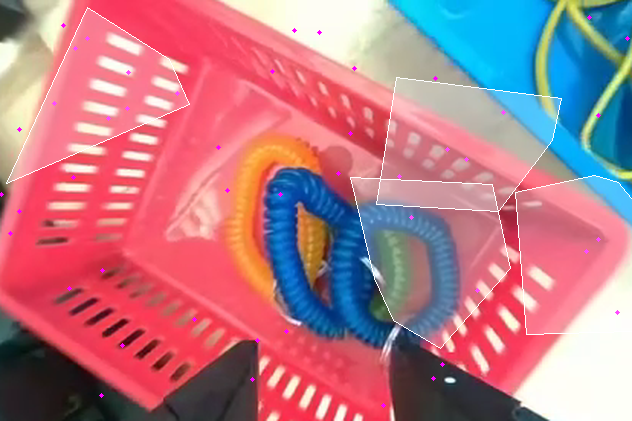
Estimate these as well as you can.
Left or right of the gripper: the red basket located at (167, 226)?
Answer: Left.
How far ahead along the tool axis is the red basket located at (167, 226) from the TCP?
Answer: 4.0 in.
